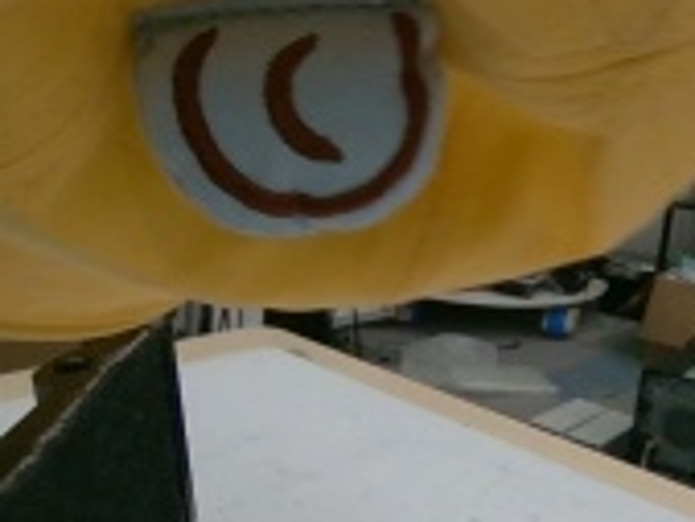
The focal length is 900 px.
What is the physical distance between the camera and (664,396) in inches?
61.64

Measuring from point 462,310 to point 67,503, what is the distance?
3004mm

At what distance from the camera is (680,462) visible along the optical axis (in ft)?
5.079

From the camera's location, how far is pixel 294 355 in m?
0.674

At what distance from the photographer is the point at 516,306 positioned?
2.876 meters

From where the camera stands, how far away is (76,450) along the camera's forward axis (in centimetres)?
8.0

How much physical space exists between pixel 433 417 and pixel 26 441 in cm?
50.2

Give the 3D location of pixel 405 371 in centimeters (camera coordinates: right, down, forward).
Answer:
(17.0, 31.7, 253.2)

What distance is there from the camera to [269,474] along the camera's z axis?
0.479 m

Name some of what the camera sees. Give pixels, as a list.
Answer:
- hat (224, 55)

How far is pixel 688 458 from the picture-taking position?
1537mm

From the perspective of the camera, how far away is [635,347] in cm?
287.2

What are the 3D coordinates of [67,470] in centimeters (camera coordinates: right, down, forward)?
(-2.3, 1.8, 7.8)
